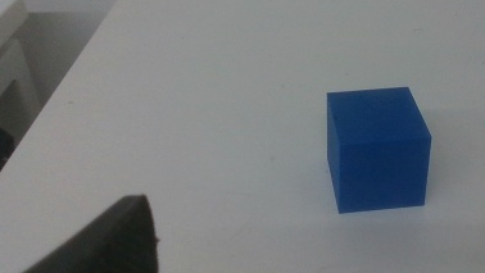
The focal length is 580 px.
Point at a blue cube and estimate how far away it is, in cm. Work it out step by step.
Location: (377, 146)
Opposite edges: (374, 90), (384, 207)
Span in pixels = sqrt((384 - 374)**2 + (207 - 90)**2) = 117 px
Real span ~ 6.8 cm
Distance from the camera = focal length * real span / span in pixels = 580 * 6.8 / 117 = 33.7 cm
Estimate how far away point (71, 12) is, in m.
0.66
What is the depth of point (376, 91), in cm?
34.6
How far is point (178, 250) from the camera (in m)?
0.32
